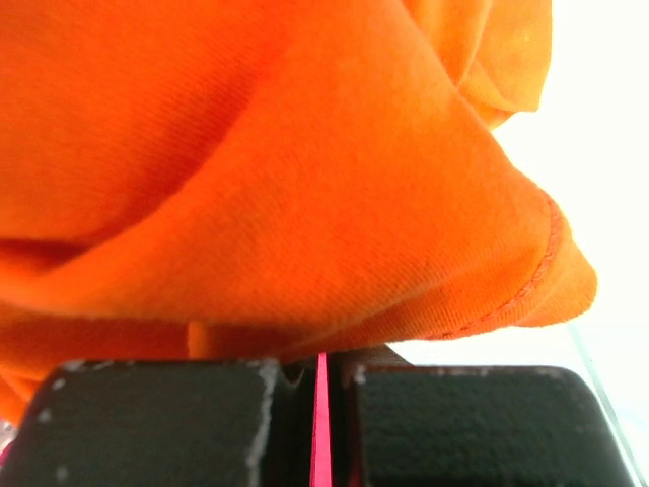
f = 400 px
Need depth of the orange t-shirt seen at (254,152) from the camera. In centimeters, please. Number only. 4.2
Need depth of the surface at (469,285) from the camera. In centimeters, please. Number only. 6.6
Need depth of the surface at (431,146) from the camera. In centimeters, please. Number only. 5.7
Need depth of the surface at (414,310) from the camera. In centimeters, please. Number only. 6.6
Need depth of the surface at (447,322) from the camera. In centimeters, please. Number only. 7.0
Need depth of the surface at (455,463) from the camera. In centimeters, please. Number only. 2.9
